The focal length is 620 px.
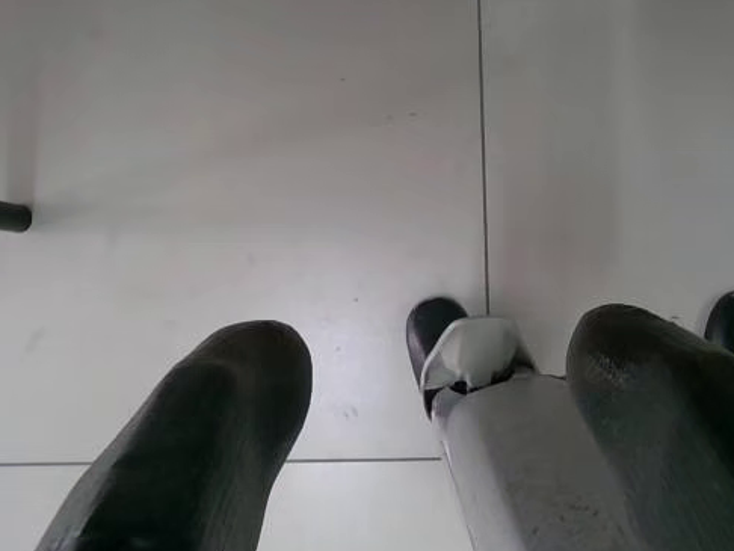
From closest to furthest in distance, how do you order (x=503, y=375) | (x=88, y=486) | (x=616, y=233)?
(x=88, y=486) < (x=503, y=375) < (x=616, y=233)

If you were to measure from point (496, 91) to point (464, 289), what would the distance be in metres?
0.206

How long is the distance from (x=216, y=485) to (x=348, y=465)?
611 millimetres

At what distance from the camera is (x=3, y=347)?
2.217 ft

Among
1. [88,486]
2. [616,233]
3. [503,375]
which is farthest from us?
[616,233]

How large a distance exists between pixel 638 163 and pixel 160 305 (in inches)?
20.22

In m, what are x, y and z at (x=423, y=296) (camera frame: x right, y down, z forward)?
(0.059, 0.022, 0.628)

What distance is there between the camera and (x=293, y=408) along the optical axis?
0.094 metres

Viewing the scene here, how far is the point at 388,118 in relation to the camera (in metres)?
0.629

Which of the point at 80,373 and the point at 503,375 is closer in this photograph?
the point at 503,375

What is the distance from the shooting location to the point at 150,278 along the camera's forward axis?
65.8 cm

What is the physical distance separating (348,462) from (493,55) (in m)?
0.449

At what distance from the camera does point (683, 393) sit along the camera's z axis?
2.77 inches

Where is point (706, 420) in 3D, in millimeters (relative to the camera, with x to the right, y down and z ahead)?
(38, 16, 66)

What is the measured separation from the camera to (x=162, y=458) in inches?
2.44

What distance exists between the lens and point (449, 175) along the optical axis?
0.625m

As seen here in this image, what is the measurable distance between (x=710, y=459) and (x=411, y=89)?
1.960ft

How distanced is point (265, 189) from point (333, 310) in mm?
144

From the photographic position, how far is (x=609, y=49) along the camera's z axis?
2.024 ft

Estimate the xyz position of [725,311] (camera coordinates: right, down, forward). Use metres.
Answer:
(0.356, 0.036, 0.594)

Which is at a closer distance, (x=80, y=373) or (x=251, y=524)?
(x=251, y=524)

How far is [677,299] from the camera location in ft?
1.993
